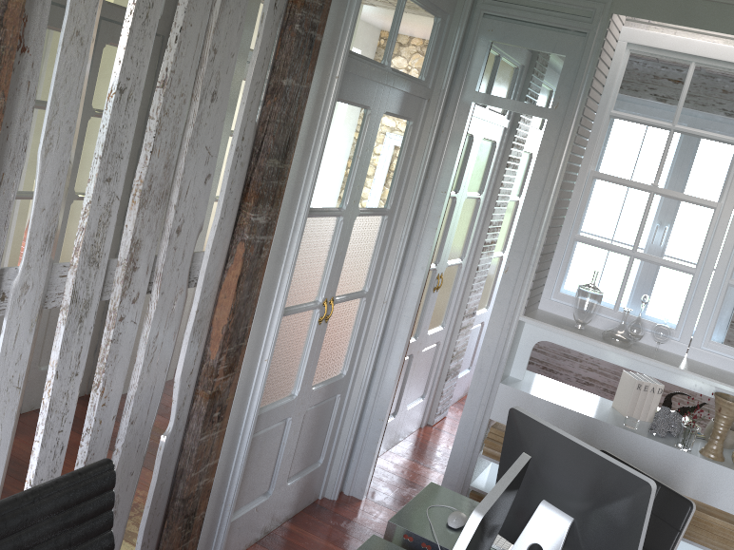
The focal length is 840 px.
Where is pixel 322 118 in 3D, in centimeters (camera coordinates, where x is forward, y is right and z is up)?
(297, -16, 56)

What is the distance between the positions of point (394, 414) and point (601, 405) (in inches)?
54.4

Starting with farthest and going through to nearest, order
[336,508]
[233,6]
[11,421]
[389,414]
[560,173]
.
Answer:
[389,414] > [336,508] > [560,173] > [233,6] > [11,421]

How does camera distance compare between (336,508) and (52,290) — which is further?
(336,508)

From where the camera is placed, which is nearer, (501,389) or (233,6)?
(233,6)

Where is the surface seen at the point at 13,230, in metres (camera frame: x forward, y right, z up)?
(5.01, -2.14, 0.27)

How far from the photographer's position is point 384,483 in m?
4.75

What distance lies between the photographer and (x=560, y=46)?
12.8 ft

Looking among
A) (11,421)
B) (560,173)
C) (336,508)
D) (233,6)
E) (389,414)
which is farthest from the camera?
(389,414)

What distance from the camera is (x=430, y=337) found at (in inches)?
209

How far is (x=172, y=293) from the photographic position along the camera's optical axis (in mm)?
2558

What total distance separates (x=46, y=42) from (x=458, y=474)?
11.0ft

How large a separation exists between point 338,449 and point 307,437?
407mm

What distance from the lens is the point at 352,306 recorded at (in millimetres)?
3993

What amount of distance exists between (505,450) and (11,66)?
174cm

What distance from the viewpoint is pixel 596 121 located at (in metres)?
4.18

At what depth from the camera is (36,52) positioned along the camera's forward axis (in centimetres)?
178

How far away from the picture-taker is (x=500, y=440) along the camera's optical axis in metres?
4.16

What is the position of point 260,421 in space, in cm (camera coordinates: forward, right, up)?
(343, -43, -59)

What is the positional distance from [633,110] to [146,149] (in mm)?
2728

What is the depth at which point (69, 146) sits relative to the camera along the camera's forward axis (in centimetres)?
197

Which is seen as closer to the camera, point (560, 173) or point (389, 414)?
point (560, 173)

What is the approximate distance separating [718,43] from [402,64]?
1545 millimetres
